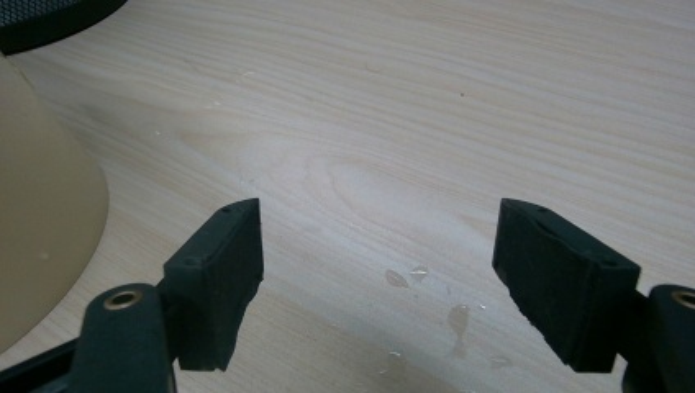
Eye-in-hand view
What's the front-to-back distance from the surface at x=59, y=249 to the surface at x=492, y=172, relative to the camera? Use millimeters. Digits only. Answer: 37
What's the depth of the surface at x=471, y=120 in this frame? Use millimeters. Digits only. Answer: 203
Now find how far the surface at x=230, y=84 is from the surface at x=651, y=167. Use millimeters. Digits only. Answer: 242
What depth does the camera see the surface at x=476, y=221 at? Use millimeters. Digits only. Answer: 165
